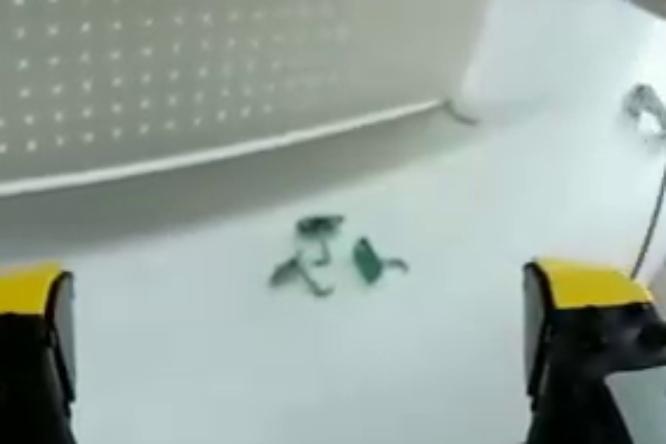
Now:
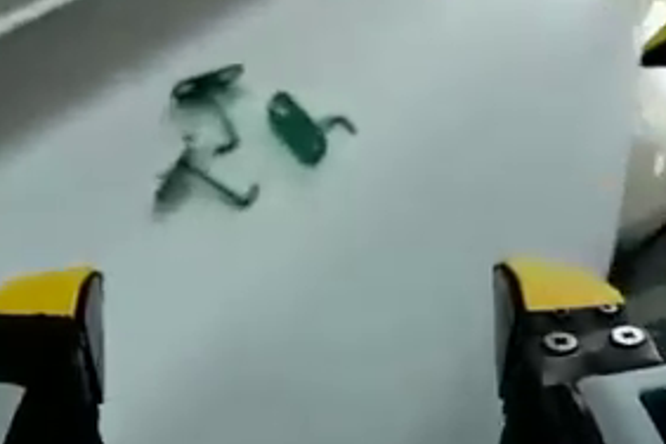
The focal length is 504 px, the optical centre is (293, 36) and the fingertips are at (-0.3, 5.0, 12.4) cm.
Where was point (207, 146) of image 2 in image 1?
[309, 259]
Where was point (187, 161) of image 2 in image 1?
[295, 263]
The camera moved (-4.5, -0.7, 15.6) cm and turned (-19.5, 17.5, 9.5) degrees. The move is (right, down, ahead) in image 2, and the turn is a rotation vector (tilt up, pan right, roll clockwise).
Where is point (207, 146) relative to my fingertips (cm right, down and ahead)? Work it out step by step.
In image 1: (309, 259)
Lens distortion: too large to triangulate
Estimated depth ~ 25.4 cm
Right of the camera ~ -4.4 cm
Down from the camera ~ 5.7 cm
From the fingertips = (right, down, depth) - fingertips = (-4.4, 5.7, 25.4) - (-0.3, 5.0, 12.4) = (-4.1, 0.7, 13.0) cm
Would the fingertips close on that exact spot? no
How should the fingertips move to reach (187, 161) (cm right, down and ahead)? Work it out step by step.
In image 1: (295, 263)
Lens distortion: too large to triangulate
Estimated depth ~ 24.1 cm
Right of the camera ~ -5.2 cm
Down from the camera ~ 6.2 cm
From the fingertips = (right, down, depth) - fingertips = (-5.2, 6.2, 24.1) - (-0.3, 5.0, 12.4) = (-4.9, 1.2, 11.7) cm
Would the fingertips close on that exact spot? no
